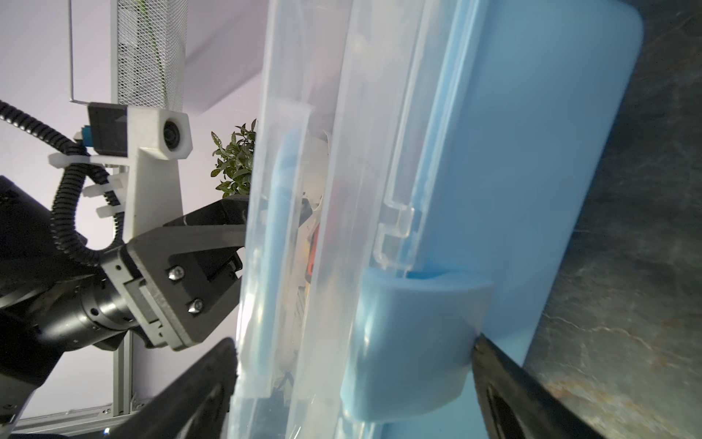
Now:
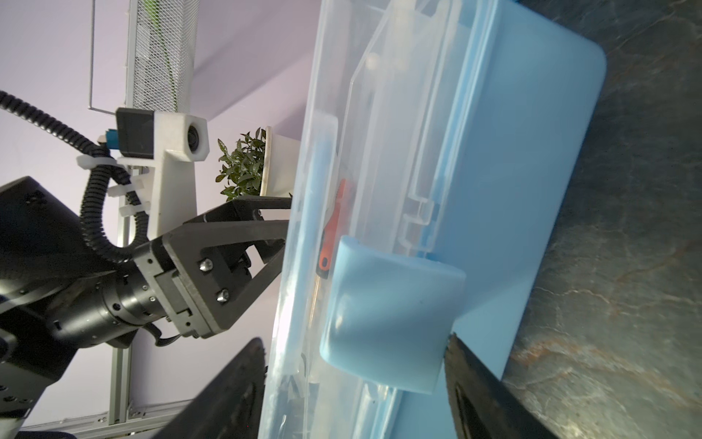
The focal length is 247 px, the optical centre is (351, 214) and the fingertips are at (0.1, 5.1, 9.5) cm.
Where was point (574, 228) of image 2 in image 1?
[607, 252]
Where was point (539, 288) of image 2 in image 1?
[560, 318]
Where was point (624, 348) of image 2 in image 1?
[669, 407]
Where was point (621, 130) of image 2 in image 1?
[676, 135]
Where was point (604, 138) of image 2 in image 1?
[653, 143]
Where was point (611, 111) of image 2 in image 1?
[664, 110]
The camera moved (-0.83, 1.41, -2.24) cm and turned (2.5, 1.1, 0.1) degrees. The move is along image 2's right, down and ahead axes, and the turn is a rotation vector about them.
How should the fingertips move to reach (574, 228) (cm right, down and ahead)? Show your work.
In image 1: (607, 252)
Lens distortion: small
Corrected for the turn = (607, 252) rotated by (-2.5, -1.1, -0.1) degrees = (599, 262)
Shift in y = 262 - 228 = 34 px
Pixels from centre = 262 - 214 = 48 px
Depth = (focal length * move down - pixels from centre * move ahead) / shift = (247 * 1.41 - 48 * (-2.24)) / 34 = (348.27 - (-107.52)) / 34 = 455.79 / 34 = 13.4 cm
Right of the camera = (x - centre x) * depth / focal length = (574 - 351) * 13.4 / 247 = 12.1 cm
Down from the camera = (y - centre y) * depth / focal length = (228 - 214) * 13.4 / 247 = 0.8 cm
From the fingertips = (right, down, depth) - fingertips = (12.1, 0.8, 13.4) - (0.1, 5.1, 9.5) = (12.0, -4.3, 3.9) cm
Would the fingertips close on that exact spot? no
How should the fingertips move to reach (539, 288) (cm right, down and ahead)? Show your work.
In image 1: (560, 318)
Lens distortion: small
Corrected for the turn = (560, 318) rotated by (-2.5, -1.1, -0.1) degrees = (556, 329)
Shift in y = 329 - 288 = 41 px
Pixels from centre = 329 - 214 = 115 px
Depth = (focal length * move down - pixels from centre * move ahead) / shift = (247 * 1.41 - 115 * (-2.24)) / 41 = (348.27 - (-257.6)) / 41 = 605.87 / 41 = 14.8 cm
Right of the camera ≈ 11.3 cm
Down from the camera ≈ 4.2 cm
From the fingertips = (right, down, depth) - fingertips = (11.3, 4.2, 14.8) - (0.1, 5.1, 9.5) = (11.2, -0.9, 5.3) cm
Would the fingertips close on that exact spot? no
